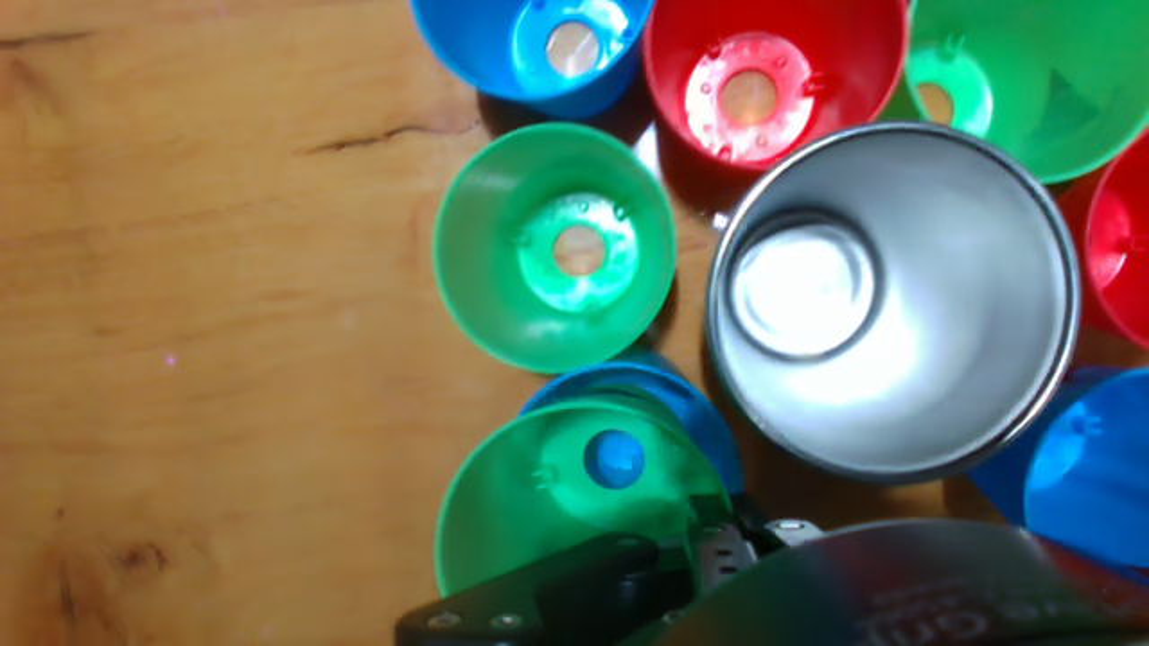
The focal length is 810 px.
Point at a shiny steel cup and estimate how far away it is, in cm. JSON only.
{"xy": [891, 295], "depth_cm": 32.5}
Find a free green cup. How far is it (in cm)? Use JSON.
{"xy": [559, 243], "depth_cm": 34.3}
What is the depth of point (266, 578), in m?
0.367
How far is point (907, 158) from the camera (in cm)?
23.0
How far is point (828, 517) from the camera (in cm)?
34.7
